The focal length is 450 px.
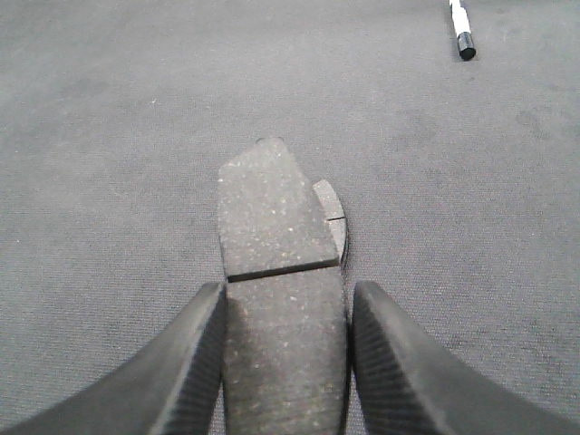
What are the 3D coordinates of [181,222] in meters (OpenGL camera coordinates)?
(-0.099, -0.017, -0.423)

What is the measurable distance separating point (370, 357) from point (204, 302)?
0.04 m

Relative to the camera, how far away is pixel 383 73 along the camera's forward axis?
52.5cm

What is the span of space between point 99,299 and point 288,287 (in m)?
0.31

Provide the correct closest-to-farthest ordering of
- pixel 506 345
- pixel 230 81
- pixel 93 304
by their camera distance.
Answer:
pixel 506 345 < pixel 93 304 < pixel 230 81

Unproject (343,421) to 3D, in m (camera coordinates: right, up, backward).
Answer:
(0.014, -0.052, -0.108)

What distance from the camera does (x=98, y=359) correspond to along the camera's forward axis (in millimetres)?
345

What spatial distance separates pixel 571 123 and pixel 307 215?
39.8 centimetres

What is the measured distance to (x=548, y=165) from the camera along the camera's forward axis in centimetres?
39.2

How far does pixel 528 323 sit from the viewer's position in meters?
0.31

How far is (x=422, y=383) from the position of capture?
0.07 metres

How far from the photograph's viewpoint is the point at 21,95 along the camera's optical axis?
2.082 ft

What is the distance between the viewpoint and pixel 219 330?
0.11 metres

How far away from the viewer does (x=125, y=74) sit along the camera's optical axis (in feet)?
2.05

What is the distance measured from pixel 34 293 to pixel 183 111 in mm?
256

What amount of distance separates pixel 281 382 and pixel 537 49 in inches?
21.03

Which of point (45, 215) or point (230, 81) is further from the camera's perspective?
point (230, 81)

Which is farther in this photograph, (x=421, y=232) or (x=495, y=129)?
(x=495, y=129)

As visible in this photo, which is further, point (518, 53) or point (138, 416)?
point (518, 53)

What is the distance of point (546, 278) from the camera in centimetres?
32.5

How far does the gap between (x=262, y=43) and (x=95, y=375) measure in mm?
462

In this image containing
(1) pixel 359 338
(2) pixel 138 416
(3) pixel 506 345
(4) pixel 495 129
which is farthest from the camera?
(4) pixel 495 129

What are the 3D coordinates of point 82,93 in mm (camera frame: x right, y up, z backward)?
(-274, 149, -609)
